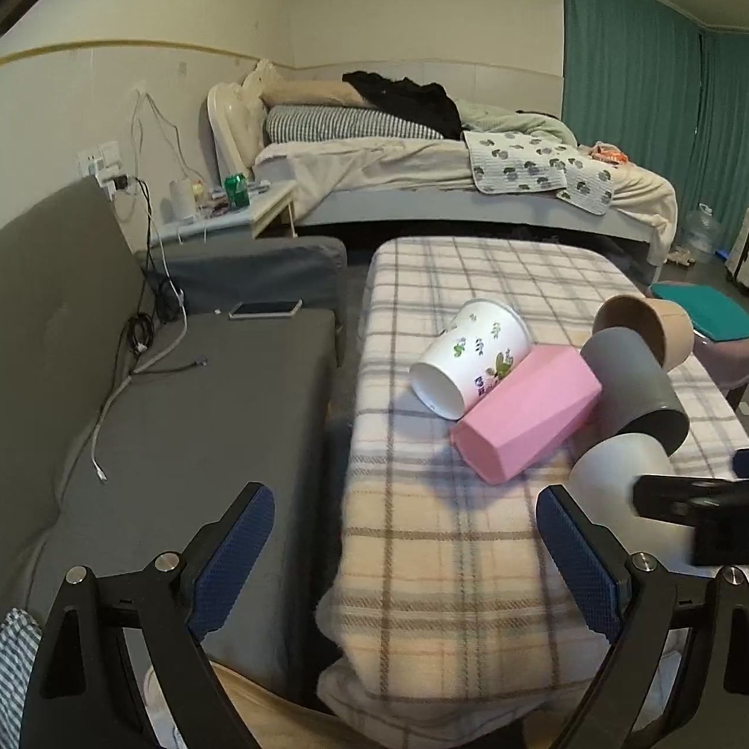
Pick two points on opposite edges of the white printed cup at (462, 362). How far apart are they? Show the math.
Physical size ≈ 10.0 cm
Endpoints: (423, 402), (514, 311)
Size in pixels = √((514 − 423)² + (402 − 311)²) = 129 px
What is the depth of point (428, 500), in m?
0.225
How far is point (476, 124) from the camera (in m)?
1.450
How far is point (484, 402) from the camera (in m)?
0.221
